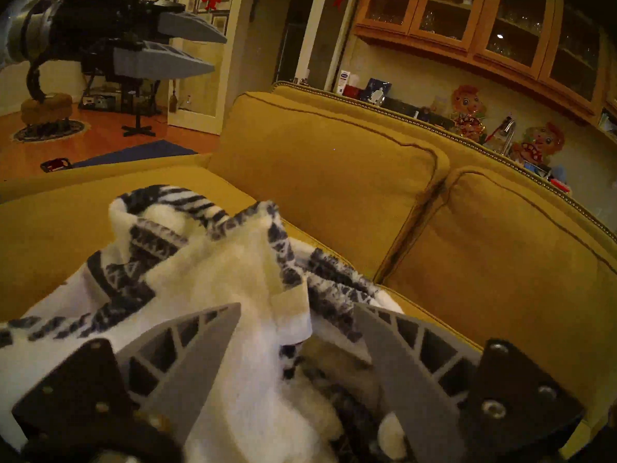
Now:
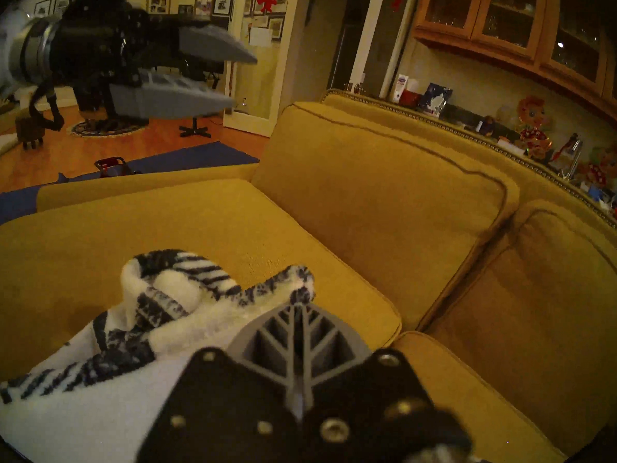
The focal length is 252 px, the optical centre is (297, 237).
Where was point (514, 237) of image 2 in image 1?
[447, 196]
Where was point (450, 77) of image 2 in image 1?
[388, 72]
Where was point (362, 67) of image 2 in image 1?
[306, 63]
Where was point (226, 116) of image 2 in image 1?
[170, 114]
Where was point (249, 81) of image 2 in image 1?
[194, 79]
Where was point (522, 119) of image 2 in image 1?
[456, 107]
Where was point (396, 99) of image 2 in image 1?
[339, 93]
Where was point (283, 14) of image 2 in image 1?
[227, 12]
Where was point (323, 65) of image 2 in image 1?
[268, 63]
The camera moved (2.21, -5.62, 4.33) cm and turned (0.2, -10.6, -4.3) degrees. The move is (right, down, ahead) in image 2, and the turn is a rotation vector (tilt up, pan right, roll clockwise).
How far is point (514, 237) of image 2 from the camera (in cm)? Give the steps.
Match in image 1: (447, 196)
Lens distortion: too large to triangulate
Depth ≈ 38.3 cm
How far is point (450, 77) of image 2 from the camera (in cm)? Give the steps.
Match in image 1: (388, 72)
Lens distortion: too large to triangulate
Depth ≈ 164.3 cm
